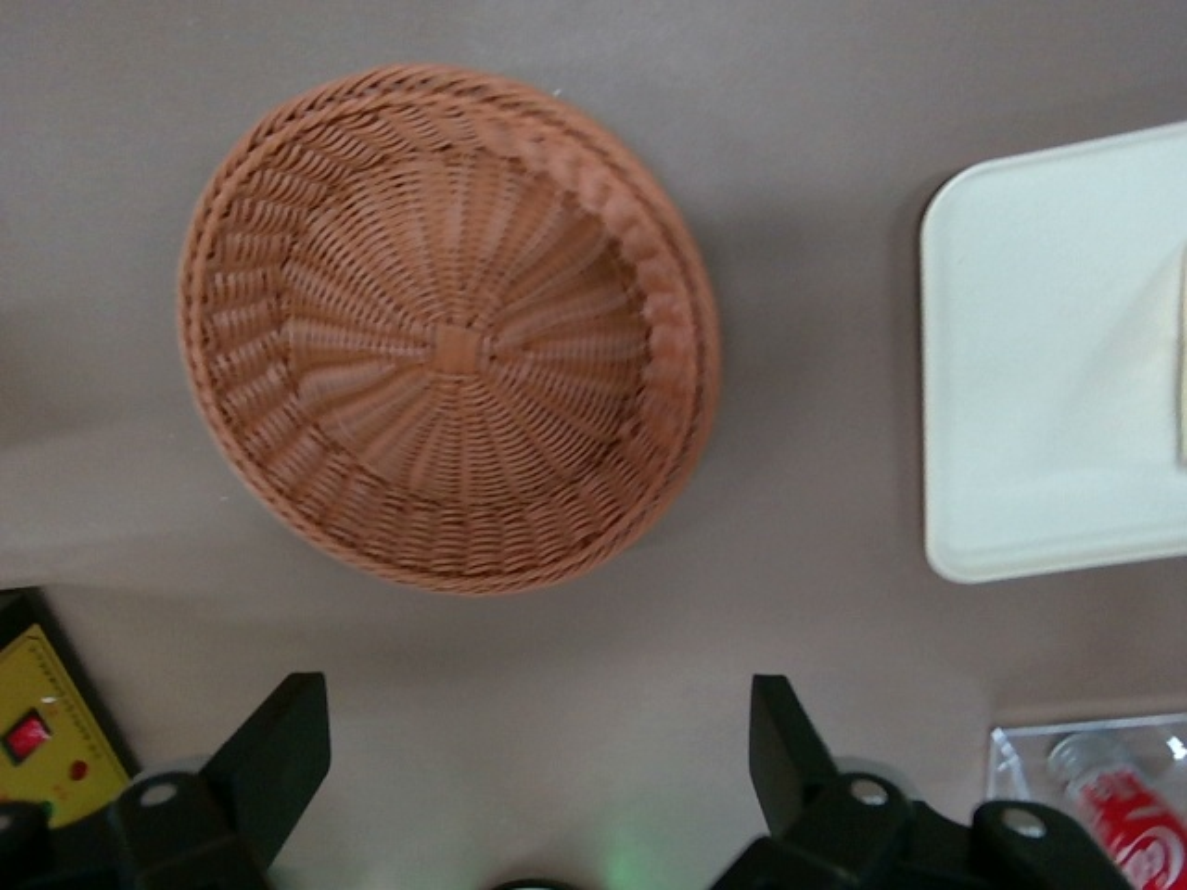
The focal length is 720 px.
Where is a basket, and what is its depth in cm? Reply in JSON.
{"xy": [451, 347], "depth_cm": 42.9}
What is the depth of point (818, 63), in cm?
36.7
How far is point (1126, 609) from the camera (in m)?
0.496
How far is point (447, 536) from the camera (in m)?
0.464
